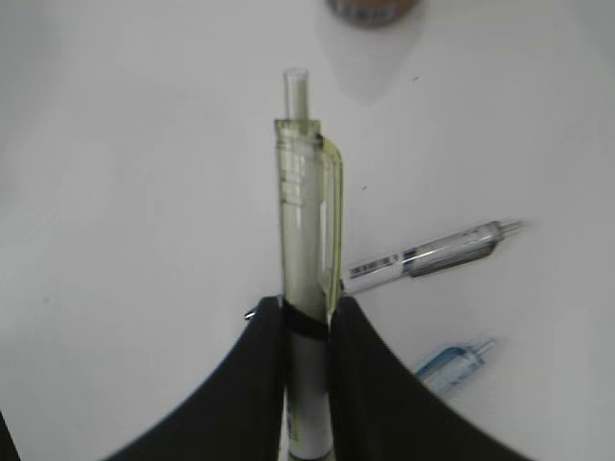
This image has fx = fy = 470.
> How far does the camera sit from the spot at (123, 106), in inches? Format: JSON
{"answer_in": 11.1}
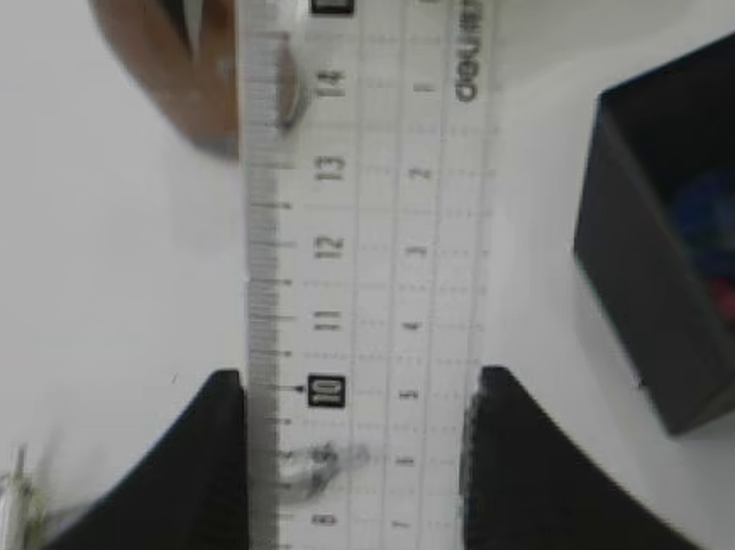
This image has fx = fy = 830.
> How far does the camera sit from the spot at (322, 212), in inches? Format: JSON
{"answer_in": 4.0}
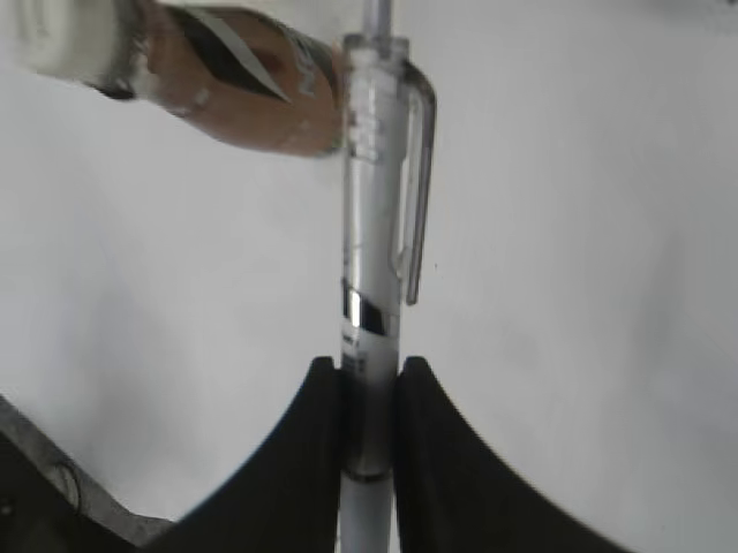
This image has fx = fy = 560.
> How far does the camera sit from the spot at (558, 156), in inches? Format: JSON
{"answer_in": 10.3}
